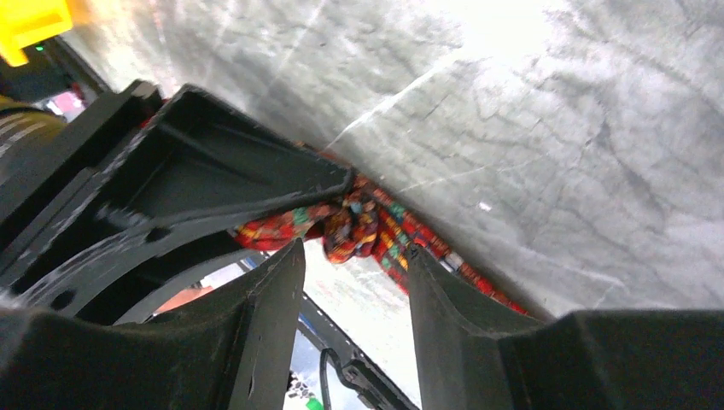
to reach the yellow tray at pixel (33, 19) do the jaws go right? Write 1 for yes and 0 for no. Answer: 0
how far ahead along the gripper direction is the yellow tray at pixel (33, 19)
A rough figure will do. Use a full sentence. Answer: The gripper's remaining advance to be level with the yellow tray at pixel (33, 19) is 0.24 meters.
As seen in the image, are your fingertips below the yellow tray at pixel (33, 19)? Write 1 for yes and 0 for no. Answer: 1.
